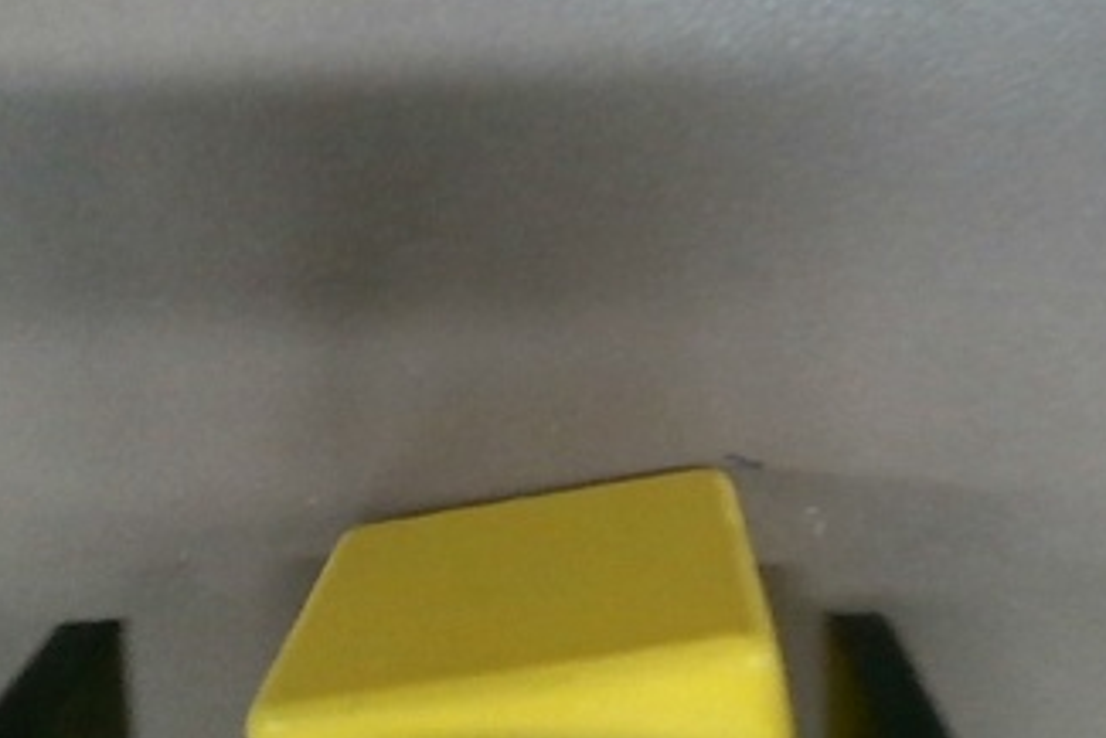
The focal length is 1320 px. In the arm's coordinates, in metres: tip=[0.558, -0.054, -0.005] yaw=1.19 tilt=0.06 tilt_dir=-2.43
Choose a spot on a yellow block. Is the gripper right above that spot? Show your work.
Yellow block: at (522, 729)
Going straight down, the gripper lands at: (476, 654)
Offset right in the image ~ 0.010 m
Offset up in the image ~ 0.014 m (measured parallel to the ground, though from here the point appears below the landing spot)
Image right, in the arm's axes = (cos(yaw), sin(yaw)) = (cos(1.19), sin(1.19)) = (0.372, 0.928)
Image up, in the arm's axes = (-sin(yaw), cos(yaw)) = (-0.928, 0.372)
Move = offset right * image right + offset up * image up = 0.010 * (0.372, 0.928) + 0.014 * (-0.928, 0.372) = (-0.009, 0.014) m
Target = tip + move = (0.558, -0.054) + (-0.009, 0.014) = (0.549, -0.040) m
Length of the move = sqrt((-0.009)**2 + 0.014**2) = 0.017 m
Lined up (within 0.02 m)? 0.017 < 0.02, so yes
